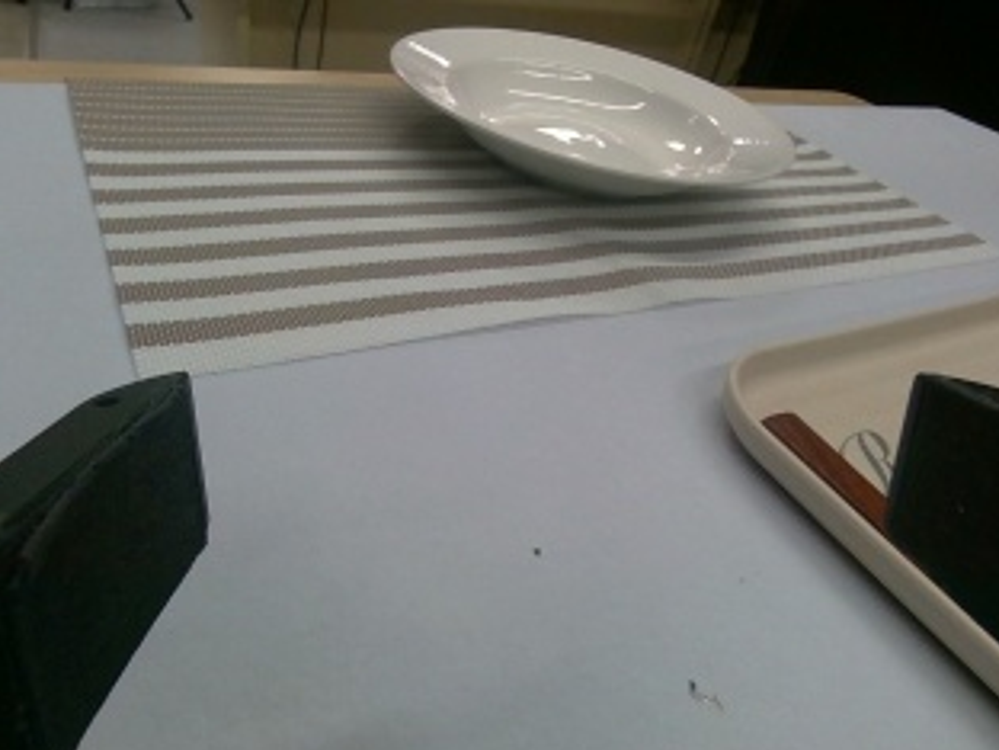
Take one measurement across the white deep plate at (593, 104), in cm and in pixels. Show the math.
Physical size ≈ 19.6 cm
Edge pixels: (391, 67), (788, 166)
Apparent size = √((788 - 391)² + (166 - 67)²) = 409 px
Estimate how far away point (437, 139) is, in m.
0.36
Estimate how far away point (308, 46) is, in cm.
136.7
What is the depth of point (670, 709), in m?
0.14
